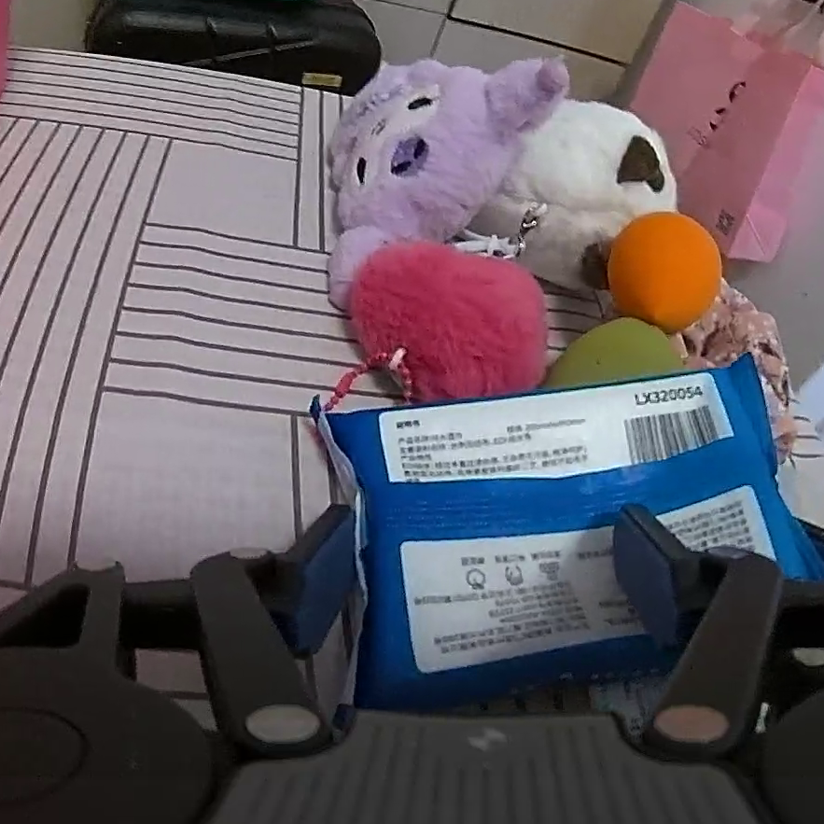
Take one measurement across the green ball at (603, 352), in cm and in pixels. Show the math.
Physical size: about 3.7 cm
Edge pixels: (556, 360), (672, 341)
Size in the image = sqrt((672 - 556)^2 + (360 - 341)^2) = 118 px
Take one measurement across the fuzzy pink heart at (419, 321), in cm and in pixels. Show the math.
Physical size: about 6.0 cm
Edge pixels: (349, 327), (546, 312)
Size in the image = sqrt((546 - 349)^2 + (327 - 312)^2) = 198 px
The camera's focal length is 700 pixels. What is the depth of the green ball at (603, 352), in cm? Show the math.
Depth = focal length * physical size / size in the image = 700 * 3.7 / 118 = 21.9 cm
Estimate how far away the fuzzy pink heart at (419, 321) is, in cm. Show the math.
Depth = focal length * physical size / size in the image = 700 * 6.0 / 198 = 21.2 cm
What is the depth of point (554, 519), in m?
0.16
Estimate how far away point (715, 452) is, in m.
0.17
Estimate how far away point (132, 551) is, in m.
0.14
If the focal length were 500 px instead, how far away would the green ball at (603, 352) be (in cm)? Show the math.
Depth = focal length * physical size / size in the image = 500 * 3.7 / 118 = 15.7 cm
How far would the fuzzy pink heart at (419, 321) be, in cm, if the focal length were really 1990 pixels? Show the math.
Depth = focal length * physical size / size in the image = 1990 * 6.0 / 198 = 60.3 cm
